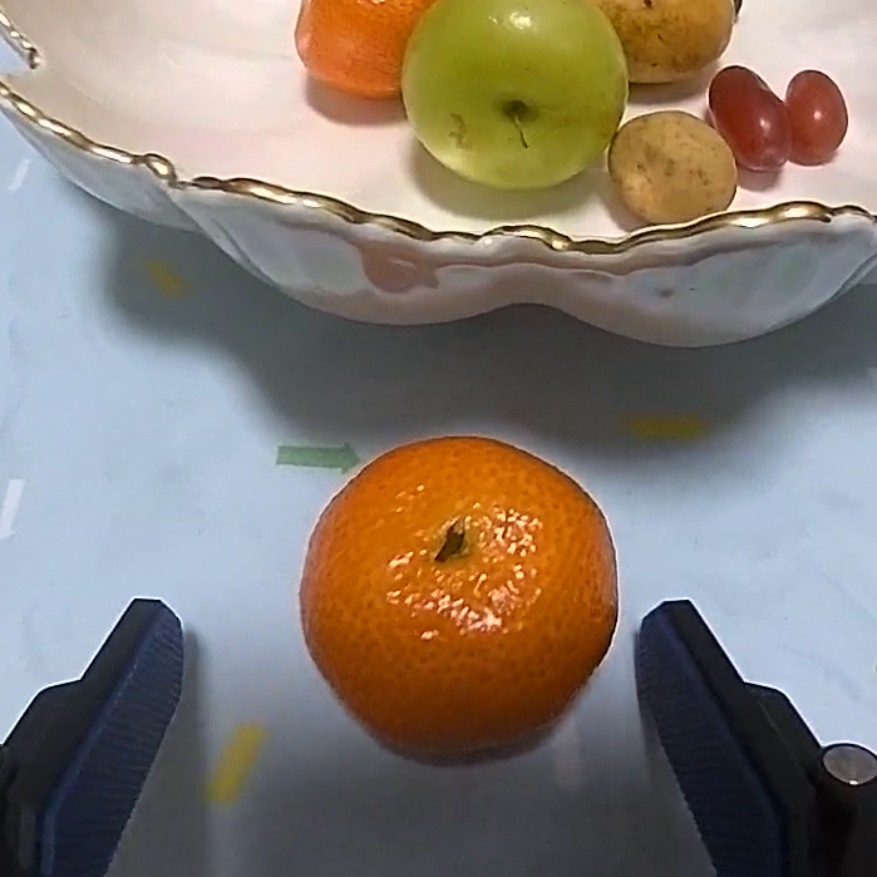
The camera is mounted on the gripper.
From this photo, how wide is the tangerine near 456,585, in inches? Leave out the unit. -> 1.8
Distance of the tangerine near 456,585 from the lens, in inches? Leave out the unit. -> 3.8
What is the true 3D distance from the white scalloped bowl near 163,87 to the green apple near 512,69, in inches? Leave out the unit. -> 3.6
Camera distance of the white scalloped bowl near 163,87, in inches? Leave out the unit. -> 7.0
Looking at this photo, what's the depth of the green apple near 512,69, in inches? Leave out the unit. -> 5.5
